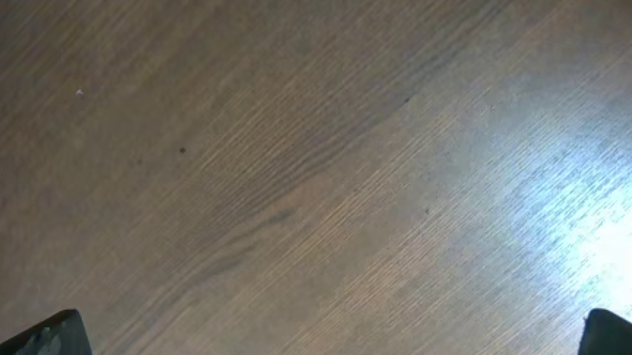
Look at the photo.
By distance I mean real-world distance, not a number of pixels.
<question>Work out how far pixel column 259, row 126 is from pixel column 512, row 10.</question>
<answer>Roughly 7.4 inches</answer>
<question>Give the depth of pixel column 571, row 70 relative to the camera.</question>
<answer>Roughly 12.4 inches</answer>
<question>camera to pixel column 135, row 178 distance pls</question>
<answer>Roughly 13.2 inches</answer>
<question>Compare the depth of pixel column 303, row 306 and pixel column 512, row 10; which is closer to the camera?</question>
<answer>Pixel column 512, row 10</answer>
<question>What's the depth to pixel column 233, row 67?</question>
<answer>Roughly 12.6 inches</answer>
